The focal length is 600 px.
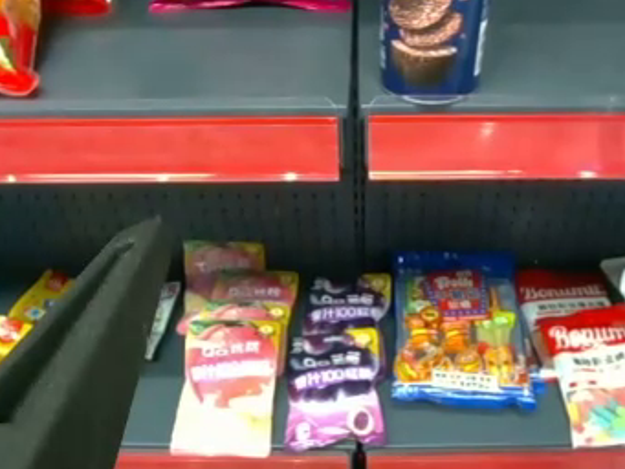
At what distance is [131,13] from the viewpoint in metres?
0.536

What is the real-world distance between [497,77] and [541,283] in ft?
1.574

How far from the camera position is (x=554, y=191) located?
755 mm

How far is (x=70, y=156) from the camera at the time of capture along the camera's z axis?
1.303 ft

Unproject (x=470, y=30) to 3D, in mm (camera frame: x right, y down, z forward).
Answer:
(95, -121, 353)

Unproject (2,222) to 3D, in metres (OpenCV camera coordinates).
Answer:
(-0.408, -0.014, 0.827)

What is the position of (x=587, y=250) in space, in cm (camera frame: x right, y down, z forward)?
(39.6, 2.3, 81.9)

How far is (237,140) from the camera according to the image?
0.383 metres

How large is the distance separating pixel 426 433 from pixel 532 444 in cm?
11.6

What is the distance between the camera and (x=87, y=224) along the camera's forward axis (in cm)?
82.3

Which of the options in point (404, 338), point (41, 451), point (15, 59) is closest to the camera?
point (41, 451)

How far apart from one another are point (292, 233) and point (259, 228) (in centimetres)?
4.5

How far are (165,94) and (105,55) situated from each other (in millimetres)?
96

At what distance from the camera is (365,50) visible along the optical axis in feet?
1.482

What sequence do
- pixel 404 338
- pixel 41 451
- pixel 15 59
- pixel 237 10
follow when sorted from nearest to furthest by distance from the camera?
1. pixel 41 451
2. pixel 15 59
3. pixel 237 10
4. pixel 404 338

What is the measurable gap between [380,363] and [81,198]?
43.9cm

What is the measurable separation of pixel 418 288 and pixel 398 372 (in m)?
0.133

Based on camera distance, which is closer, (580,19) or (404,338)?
(580,19)

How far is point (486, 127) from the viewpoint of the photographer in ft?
1.183

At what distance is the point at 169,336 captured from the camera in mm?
771

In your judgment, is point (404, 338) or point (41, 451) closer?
point (41, 451)

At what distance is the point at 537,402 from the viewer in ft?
2.144

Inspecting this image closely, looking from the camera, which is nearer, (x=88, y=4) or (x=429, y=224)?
(x=88, y=4)
